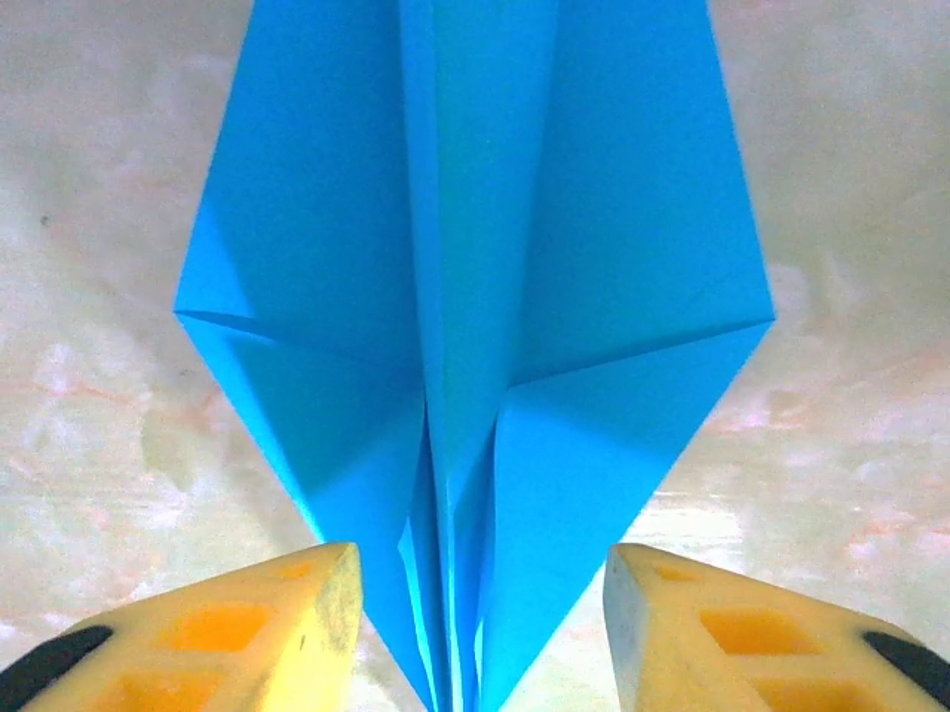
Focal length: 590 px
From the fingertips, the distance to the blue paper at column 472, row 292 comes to 41 mm.
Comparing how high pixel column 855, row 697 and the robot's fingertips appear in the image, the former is lower.
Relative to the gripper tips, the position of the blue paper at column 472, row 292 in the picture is higher.
